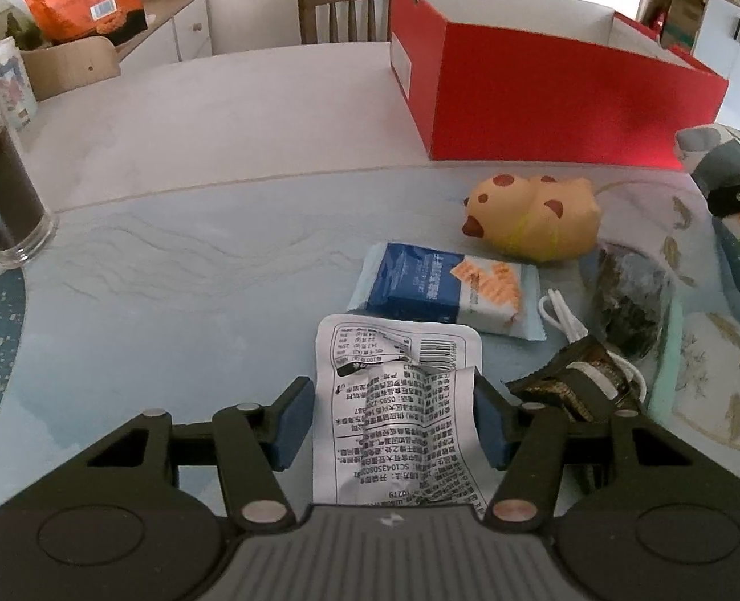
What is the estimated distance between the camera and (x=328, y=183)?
28.3cm

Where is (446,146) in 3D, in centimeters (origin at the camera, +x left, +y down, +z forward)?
(-5.5, -11.2, 29.3)

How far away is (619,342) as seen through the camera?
18.7cm

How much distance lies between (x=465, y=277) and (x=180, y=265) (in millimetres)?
162

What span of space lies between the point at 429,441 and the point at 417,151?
0.783ft

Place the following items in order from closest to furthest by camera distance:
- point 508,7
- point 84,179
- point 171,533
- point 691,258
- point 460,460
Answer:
point 171,533 → point 460,460 → point 691,258 → point 84,179 → point 508,7

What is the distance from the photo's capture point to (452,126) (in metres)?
0.28

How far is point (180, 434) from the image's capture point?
0.09m

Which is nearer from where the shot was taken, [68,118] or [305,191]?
[305,191]

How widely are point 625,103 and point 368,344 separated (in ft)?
0.91

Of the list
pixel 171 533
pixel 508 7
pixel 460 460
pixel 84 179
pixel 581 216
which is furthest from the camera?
pixel 508 7

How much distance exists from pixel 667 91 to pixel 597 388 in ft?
0.88

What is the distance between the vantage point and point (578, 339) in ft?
0.63

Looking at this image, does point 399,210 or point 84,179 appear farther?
point 84,179

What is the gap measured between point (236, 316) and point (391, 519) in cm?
17.1

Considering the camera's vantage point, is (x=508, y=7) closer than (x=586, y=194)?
No

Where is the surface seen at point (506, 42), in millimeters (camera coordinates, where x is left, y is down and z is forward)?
(-86, -164, 226)

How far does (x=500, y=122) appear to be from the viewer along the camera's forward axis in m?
0.28

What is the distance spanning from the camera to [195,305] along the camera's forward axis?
0.22m

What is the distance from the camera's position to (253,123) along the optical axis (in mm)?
340

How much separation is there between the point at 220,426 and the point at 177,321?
13.7 cm

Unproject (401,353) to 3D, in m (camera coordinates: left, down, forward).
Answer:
(-0.012, 0.020, 0.159)

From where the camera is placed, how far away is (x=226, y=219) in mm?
261
